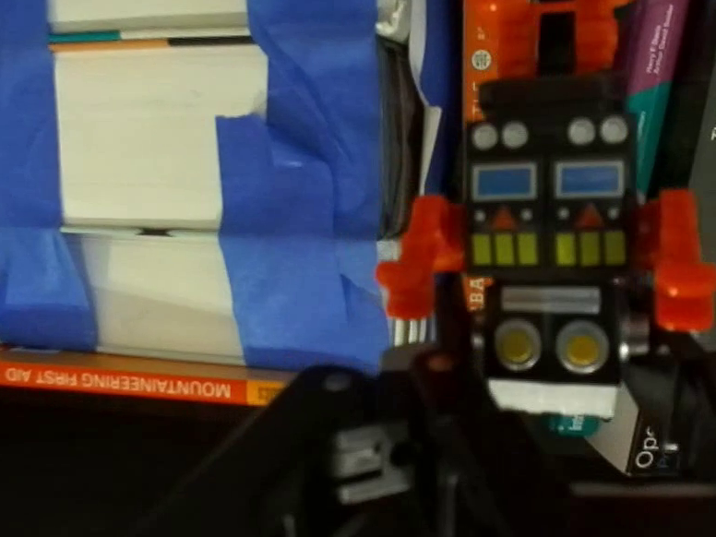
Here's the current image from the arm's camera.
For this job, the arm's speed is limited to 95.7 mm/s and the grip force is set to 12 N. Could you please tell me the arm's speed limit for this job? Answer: The arm's speed limit for this job is 95.7 mm/s.
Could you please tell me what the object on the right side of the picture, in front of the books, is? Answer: It is a toy robot with a black body and orange-red arms.
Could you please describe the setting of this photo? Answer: It shows a close view of a collection of books, some of them held with strips of blue tape.
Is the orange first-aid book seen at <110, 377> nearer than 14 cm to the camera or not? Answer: No.
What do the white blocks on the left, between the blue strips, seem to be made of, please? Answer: Paper pages
